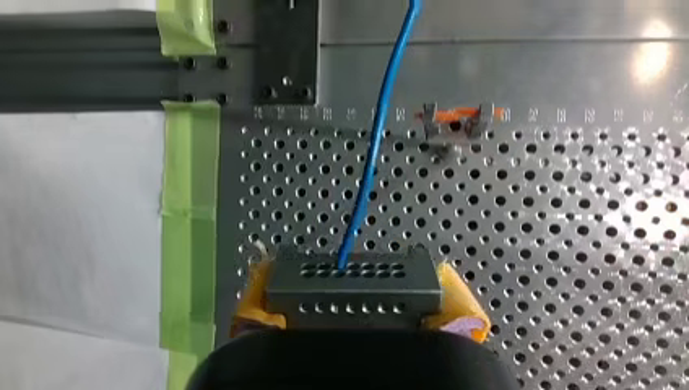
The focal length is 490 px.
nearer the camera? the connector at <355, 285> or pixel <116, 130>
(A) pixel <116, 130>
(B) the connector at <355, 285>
B
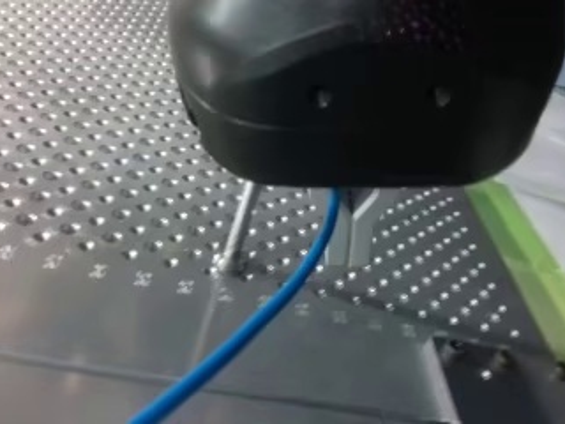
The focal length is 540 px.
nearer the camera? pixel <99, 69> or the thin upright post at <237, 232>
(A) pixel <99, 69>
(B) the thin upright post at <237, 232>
B
